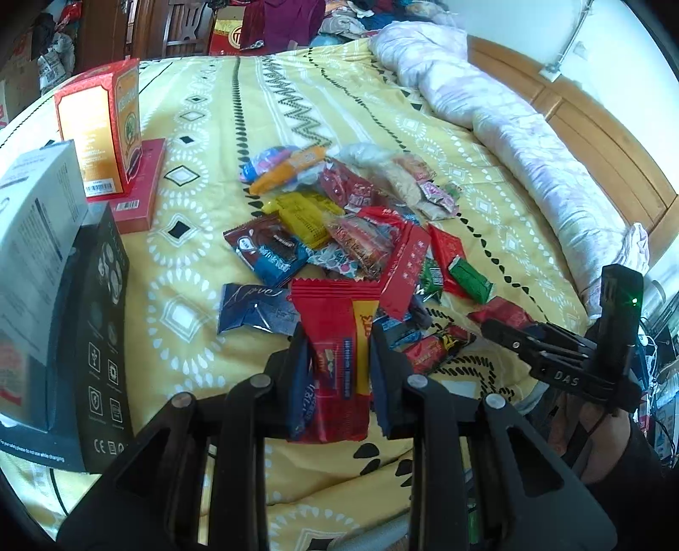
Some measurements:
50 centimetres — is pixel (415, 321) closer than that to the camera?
Yes
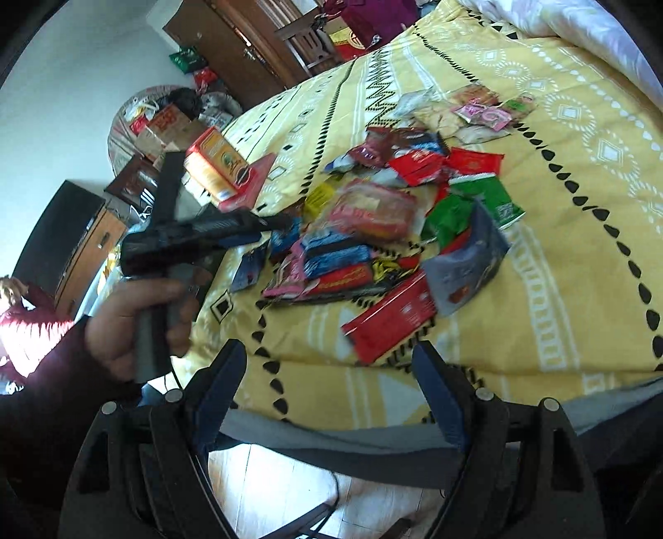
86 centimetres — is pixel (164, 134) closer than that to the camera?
No
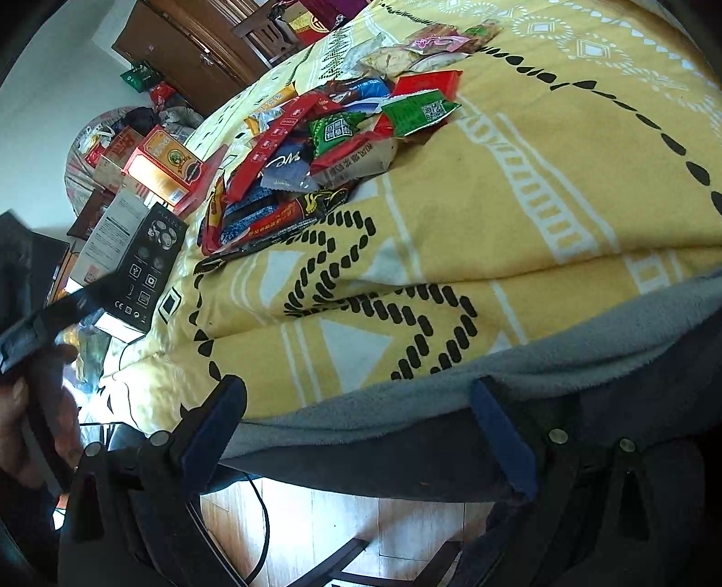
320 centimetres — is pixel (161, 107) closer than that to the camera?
Yes
